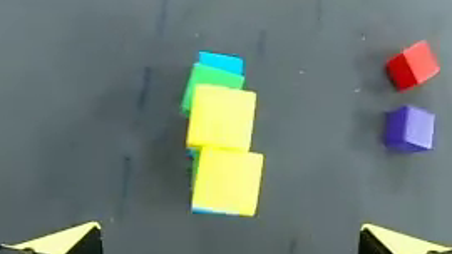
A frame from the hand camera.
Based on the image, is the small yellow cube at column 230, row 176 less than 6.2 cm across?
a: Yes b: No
a
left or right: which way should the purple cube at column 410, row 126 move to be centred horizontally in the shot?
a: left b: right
a
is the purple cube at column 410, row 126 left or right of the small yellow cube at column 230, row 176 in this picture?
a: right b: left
a
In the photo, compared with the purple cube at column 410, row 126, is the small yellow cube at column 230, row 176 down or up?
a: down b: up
a
